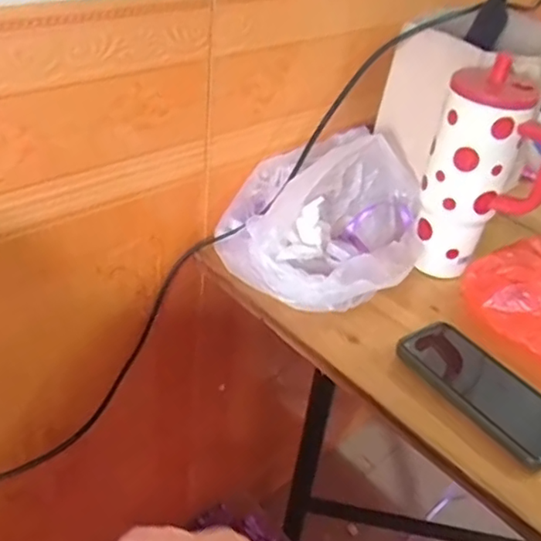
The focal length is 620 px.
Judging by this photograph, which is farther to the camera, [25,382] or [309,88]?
[309,88]

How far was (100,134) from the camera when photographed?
55.6 cm

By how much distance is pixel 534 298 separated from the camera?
617mm

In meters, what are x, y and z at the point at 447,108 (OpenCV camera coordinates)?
(0.177, -0.162, 0.620)

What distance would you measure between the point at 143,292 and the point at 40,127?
9.38 inches

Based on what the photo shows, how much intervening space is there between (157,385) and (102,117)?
399mm

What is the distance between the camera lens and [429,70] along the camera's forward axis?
0.717 metres

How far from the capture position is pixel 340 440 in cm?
139.0

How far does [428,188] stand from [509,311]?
6.00 inches

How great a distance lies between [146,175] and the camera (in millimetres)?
621

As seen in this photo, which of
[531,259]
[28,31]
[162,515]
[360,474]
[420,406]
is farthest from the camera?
[360,474]

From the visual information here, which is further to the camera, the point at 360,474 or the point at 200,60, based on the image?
the point at 360,474

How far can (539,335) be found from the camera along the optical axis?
0.608m

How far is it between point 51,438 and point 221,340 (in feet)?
0.832

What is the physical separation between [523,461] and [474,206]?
26.6cm

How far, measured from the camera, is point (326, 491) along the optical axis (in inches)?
56.45

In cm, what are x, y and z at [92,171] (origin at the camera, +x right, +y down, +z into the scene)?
(-16.5, -9.1, 57.3)

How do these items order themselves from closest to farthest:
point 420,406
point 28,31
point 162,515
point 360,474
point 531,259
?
point 28,31 < point 420,406 < point 531,259 < point 162,515 < point 360,474

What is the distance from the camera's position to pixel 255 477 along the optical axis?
1.084 meters

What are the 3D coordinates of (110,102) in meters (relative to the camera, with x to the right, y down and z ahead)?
(-0.141, -0.148, 0.546)

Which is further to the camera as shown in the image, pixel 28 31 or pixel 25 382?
pixel 25 382

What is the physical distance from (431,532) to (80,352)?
0.728 metres

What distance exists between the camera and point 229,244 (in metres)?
0.682
